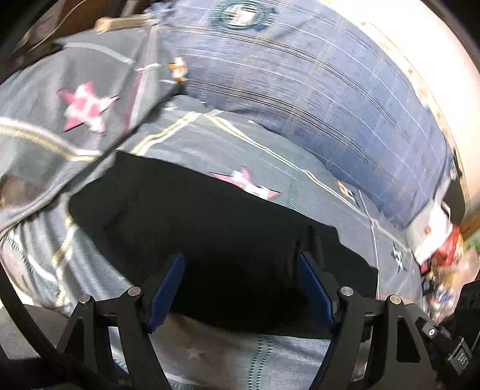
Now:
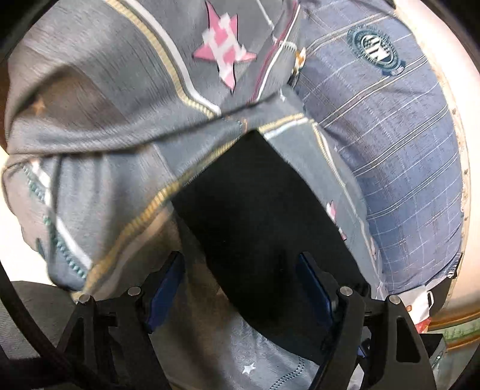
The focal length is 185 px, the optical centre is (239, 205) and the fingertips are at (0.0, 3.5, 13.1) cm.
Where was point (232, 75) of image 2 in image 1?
[102, 122]
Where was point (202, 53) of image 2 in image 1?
[69, 125]
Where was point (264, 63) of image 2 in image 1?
[131, 95]
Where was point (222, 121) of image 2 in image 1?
[107, 156]
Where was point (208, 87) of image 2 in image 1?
[85, 142]
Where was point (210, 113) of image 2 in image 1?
[91, 158]
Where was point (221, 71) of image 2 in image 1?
[90, 126]
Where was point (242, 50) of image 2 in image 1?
[104, 100]
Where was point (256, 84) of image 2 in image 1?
[126, 115]
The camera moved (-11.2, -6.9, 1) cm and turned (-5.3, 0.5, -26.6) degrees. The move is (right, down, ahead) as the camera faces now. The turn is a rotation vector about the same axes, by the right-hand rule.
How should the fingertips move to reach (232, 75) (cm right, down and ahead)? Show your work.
Same point in image 1: (102, 122)
Lens distortion: too large to triangulate
Depth ≈ 15.9 cm
Right of the camera ≈ -0.7 cm
Down from the camera ≈ -13.7 cm
Offset = (right, down, depth) - fingertips = (-0.7, -13.7, 15.9) - (0.0, 3.5, 13.1) = (-0.7, -17.2, 2.8) cm
Would closing now pinch that exact spot? no
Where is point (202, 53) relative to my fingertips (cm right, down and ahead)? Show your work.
Same point in image 1: (69, 125)
Lens distortion: too large to triangulate
Depth ≈ 11.6 cm
Right of the camera ≈ -3.2 cm
Down from the camera ≈ -13.0 cm
Offset = (right, down, depth) - fingertips = (-3.2, -13.0, 11.6) - (0.0, 3.5, 13.1) = (-3.2, -16.5, -1.5) cm
Would closing now pinch that exact spot? no
